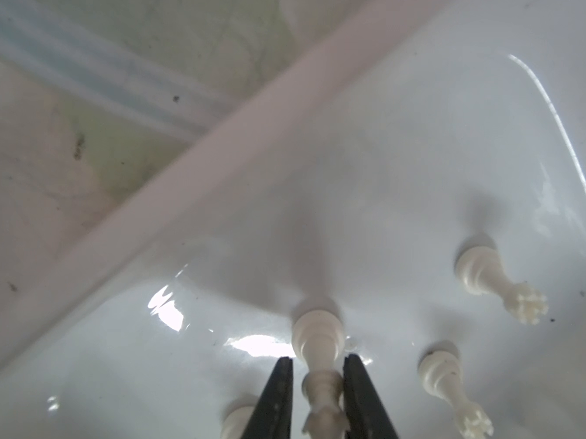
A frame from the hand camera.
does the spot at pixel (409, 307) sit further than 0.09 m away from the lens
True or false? True
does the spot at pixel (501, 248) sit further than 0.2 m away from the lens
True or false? False
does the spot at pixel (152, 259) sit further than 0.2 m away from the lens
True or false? False
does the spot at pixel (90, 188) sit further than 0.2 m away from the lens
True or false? False
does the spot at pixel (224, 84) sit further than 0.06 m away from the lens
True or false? True
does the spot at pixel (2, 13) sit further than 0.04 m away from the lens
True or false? True
